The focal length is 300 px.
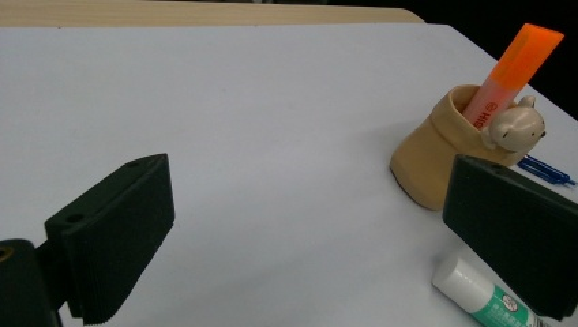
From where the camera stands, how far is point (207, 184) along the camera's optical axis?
0.20 m

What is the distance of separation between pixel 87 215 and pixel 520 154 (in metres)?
0.24

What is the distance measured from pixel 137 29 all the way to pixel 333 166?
0.787ft

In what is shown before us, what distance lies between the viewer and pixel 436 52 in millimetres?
445

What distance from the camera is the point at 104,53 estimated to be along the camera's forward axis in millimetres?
260

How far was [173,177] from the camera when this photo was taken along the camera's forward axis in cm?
20.1

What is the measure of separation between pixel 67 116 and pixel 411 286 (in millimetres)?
267

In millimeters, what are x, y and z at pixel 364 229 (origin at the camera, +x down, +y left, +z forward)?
(49, -56, 215)

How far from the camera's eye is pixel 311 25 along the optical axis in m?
0.40

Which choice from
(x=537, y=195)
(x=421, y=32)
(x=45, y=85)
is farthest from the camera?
(x=421, y=32)

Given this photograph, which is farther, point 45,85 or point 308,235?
point 45,85

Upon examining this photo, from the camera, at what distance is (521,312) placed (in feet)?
0.58

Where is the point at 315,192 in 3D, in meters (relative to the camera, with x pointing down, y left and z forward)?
(0.023, -0.021, 0.225)

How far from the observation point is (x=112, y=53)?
0.26 meters

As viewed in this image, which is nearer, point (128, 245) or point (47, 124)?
point (128, 245)

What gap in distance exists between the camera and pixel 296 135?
0.849 ft

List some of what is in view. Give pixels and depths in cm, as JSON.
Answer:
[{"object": "blue clip", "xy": [545, 169], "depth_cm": 30.7}]

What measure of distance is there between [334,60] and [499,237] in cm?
31.0
